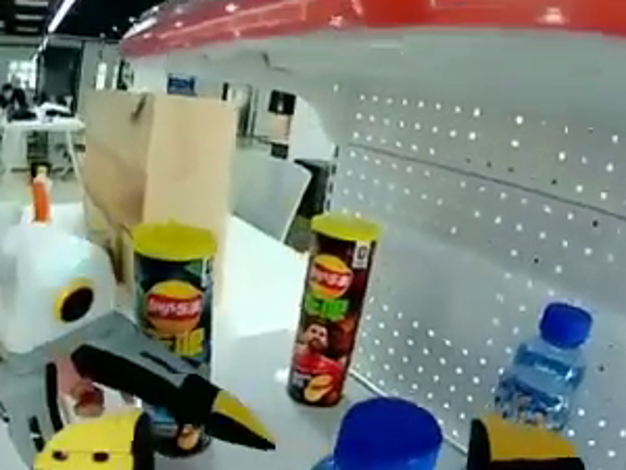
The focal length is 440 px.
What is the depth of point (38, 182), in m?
1.151
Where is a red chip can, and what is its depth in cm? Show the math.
Pixel: (328, 308)
Edge pixels: (301, 305), (361, 315)
Span in the image = sqrt((361 - 301)**2 + (315 - 305)**2) = 61 px
Real span ~ 6.2 cm
Depth = focal length * real span / span in the image = 440 * 6.2 / 61 = 44.7 cm
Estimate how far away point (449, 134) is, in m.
0.452
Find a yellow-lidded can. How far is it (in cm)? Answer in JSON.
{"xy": [174, 312], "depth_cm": 30.5}
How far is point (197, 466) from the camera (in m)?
0.340
